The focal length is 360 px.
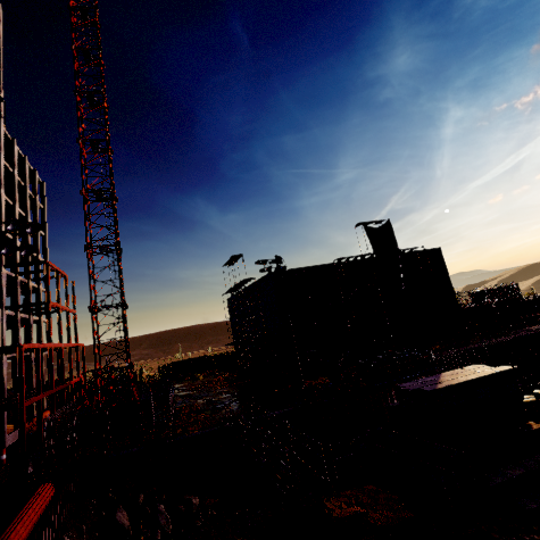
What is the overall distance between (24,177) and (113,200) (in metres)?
21.1

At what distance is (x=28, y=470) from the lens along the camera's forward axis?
22461mm

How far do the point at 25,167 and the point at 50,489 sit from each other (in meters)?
39.3

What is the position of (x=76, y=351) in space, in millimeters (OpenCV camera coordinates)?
(-23934, 9846, 44751)

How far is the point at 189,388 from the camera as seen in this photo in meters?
46.9

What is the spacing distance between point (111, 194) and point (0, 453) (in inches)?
773

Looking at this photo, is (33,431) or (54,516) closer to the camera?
(54,516)

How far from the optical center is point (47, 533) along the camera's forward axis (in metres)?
16.3

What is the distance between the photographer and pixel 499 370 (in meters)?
14.7

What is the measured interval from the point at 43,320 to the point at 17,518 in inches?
1447

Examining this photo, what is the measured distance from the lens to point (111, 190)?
30.5m

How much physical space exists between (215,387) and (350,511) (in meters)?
33.6

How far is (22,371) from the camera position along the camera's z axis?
25907 millimetres

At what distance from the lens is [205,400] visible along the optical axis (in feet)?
122

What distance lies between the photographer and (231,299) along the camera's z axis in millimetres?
64577

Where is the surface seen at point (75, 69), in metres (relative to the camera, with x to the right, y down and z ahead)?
(-18.41, -18.97, 31.54)

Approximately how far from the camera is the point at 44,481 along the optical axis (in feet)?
68.8

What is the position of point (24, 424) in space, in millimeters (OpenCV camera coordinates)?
(-16998, 10502, 25344)

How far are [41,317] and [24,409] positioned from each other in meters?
21.8
